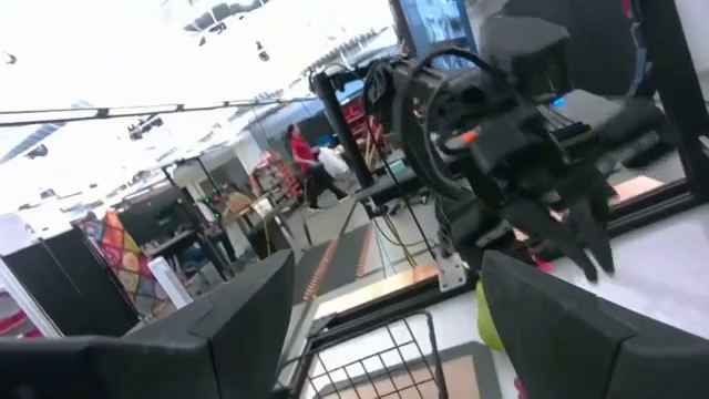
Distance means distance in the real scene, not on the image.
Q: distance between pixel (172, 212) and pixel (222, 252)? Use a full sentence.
The vector from pixel (172, 212) to pixel (222, 252) has a length of 0.691 meters.
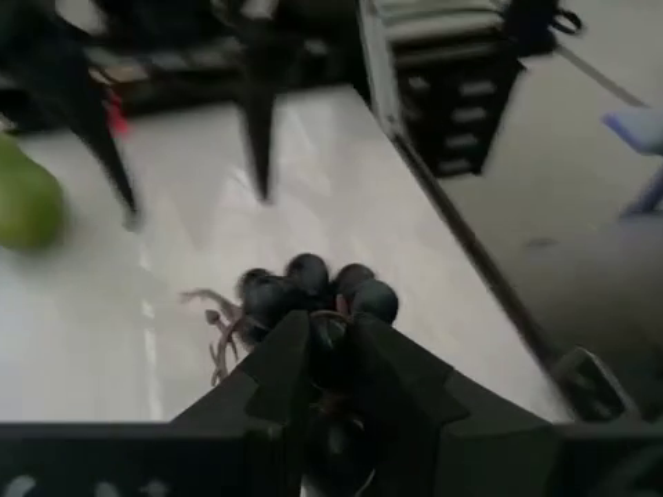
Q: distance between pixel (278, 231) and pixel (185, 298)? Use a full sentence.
The vector from pixel (278, 231) to pixel (185, 298) has a length of 0.100 meters.
